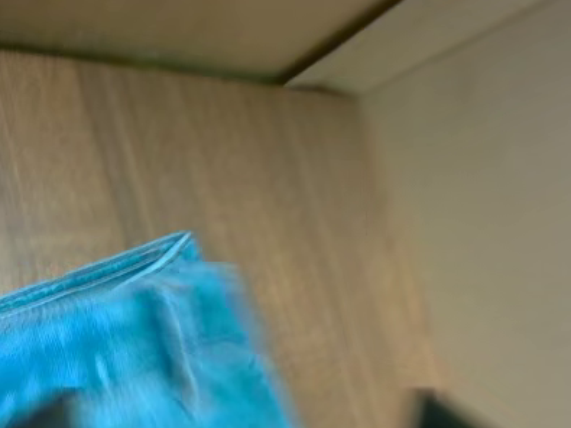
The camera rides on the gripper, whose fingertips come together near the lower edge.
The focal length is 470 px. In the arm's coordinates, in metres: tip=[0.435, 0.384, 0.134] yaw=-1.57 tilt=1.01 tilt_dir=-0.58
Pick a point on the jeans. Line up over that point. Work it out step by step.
Jeans: at (130, 333)
Where the gripper would land: (24, 407)
Error right in the picture ≈ 0.045 m
Error up in the picture ≈ 0.036 m
Picture right, in the arm's axes = (cos(yaw), sin(yaw)) = (cos(-1.57), sin(-1.57)) = (0.001, -1.000)
Picture up, in the arm's axes = (-sin(yaw), cos(yaw)) = (1.000, 0.001)
Move = error right × picture right + error up × picture up = 0.045 × (0.001, -1.000) + 0.036 × (1.000, 0.001) = (0.036, -0.045) m
New position = tip + move = (0.435, 0.384) + (0.036, -0.045) = (0.471, 0.339) m
Distance to move = √(0.036² + (-0.045)²) = 0.058 m
Lined up before the move (within 0.02 m)? 0.058 ≥ 0.02, so no
